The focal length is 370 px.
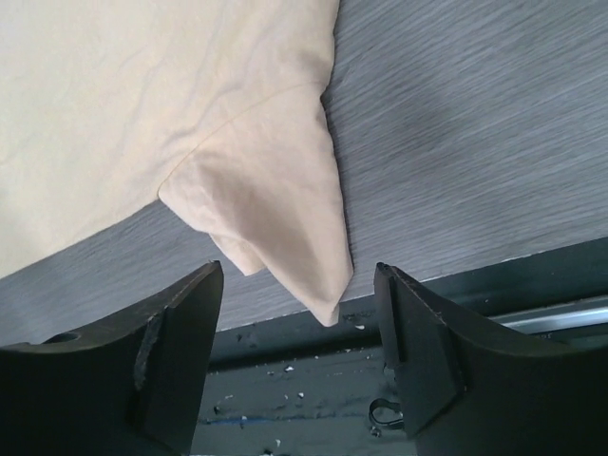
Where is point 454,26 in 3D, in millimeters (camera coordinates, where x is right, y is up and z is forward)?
(81, 110, 200)

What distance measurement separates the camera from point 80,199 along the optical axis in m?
0.37

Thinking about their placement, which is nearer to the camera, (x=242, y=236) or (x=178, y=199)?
(x=242, y=236)

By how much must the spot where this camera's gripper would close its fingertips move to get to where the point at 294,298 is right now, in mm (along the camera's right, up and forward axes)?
(-7, -41, 157)

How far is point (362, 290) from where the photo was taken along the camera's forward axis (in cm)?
27.8

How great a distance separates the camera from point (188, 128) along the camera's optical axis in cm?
28.1

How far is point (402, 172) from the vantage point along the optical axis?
0.24 m

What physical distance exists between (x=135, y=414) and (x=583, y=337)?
0.25 metres

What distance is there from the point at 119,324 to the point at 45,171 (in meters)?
0.37

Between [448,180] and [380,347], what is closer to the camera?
[448,180]

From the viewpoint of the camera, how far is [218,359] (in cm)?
39.0

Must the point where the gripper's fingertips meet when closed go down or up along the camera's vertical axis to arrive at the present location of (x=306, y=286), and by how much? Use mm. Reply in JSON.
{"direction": "down", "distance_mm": 24}

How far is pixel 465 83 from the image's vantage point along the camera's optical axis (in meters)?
0.21

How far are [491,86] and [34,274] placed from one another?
1.710 ft

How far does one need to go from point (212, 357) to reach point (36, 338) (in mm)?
295

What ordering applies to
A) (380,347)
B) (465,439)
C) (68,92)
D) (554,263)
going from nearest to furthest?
1. (465,439)
2. (554,263)
3. (380,347)
4. (68,92)

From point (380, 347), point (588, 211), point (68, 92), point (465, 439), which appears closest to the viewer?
point (465, 439)

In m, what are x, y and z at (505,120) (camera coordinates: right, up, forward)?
(0.112, 0.060, 0.206)

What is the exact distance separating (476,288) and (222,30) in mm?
249

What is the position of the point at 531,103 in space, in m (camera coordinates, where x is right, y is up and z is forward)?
(0.122, 0.067, 0.198)

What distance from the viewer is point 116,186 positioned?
1.114 feet

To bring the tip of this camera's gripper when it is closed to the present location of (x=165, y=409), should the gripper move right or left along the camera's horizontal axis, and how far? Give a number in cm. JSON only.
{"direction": "left", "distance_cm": 3.1}

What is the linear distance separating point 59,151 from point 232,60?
0.21 m

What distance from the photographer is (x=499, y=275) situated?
9.80 inches

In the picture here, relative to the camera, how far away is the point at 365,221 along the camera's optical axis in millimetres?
259

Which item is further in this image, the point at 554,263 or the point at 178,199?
the point at 178,199

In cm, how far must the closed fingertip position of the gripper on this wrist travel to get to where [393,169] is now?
12.1
